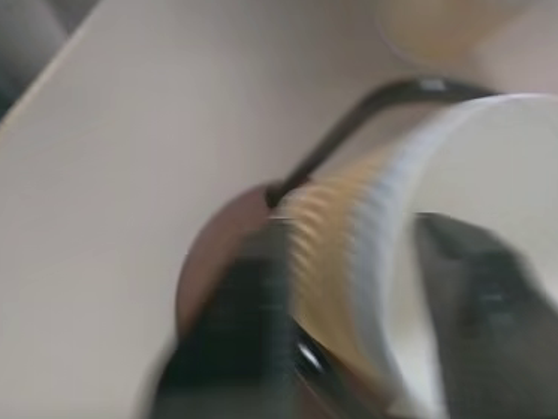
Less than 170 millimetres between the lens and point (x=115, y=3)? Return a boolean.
false

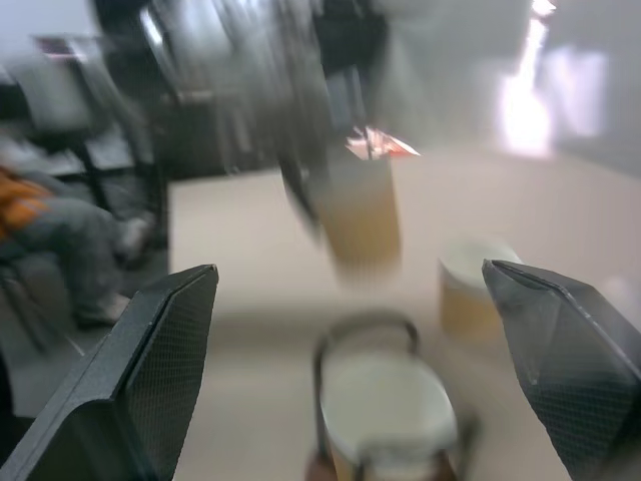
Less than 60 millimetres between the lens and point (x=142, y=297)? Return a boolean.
false

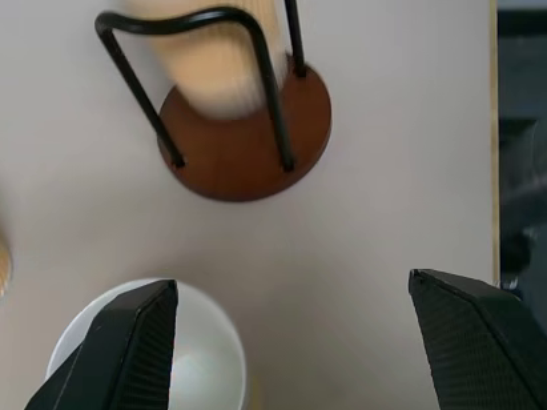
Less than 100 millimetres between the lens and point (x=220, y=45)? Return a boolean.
false

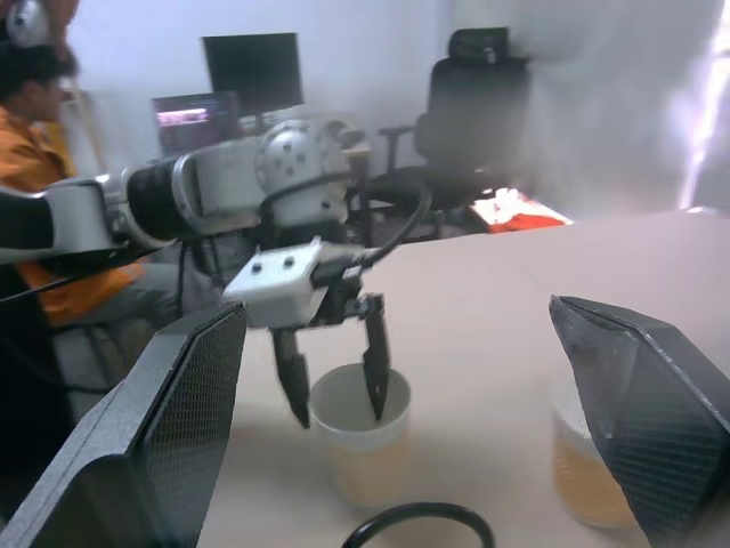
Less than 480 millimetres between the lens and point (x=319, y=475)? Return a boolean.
true

